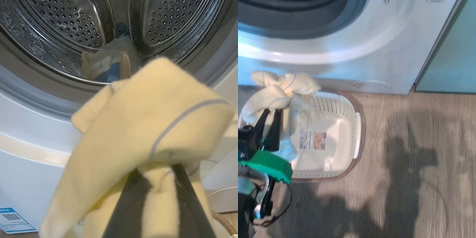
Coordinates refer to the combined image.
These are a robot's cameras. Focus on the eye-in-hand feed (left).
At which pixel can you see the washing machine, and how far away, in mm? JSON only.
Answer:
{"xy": [10, 152], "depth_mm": 327}

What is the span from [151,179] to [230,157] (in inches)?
11.72

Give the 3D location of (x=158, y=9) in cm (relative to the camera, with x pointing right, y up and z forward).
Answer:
(9.8, 27.1, 53.8)

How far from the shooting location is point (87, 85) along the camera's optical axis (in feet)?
1.150

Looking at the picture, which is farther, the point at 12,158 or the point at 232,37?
the point at 12,158

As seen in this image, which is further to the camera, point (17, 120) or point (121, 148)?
point (17, 120)

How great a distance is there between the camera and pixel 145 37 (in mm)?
579

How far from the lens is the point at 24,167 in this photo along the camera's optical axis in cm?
34.7

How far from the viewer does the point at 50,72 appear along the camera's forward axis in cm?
34.0

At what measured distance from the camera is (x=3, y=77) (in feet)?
0.889

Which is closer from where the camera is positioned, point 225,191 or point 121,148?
point 121,148

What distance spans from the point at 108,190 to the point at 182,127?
40 mm

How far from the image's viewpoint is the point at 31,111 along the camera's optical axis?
30.2cm

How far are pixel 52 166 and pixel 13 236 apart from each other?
320 millimetres

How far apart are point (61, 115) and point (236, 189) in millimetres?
342

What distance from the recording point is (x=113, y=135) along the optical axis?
0.266ft

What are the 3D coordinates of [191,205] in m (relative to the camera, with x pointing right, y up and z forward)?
(0.023, -0.028, 0.067)

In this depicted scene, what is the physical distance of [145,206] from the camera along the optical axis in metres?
0.070
